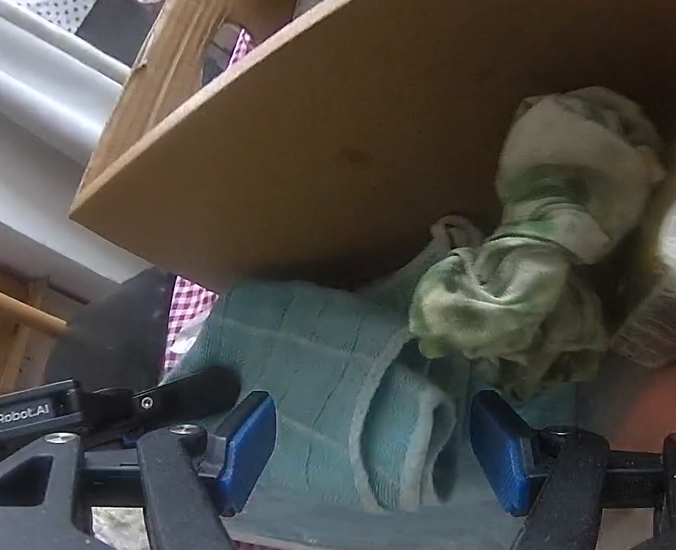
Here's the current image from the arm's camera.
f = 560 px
The point at (489,265) — depth (centimeters)? Just the number.
11.2

What's the length of the vector from the point at (519,187) to the point at (337,179) (centimeters)? Just the number.
8.5

Guess how far the point at (505,125) is from the lens. I need it in centimeters. Just the number.
16.1

How far from the camera would you say the point at (586,484) is (centimeters)? Just the number.
7.4

Need depth of the point at (337,179) from the camera. I need it in centimeters. Just the number.
19.4

I want to know how far the point at (519,187) is from the camera. I need it in centimeters. Just the number.
12.0

What's the camera's distance to the point at (63,424) (centimeters)? Just the number.
18.7

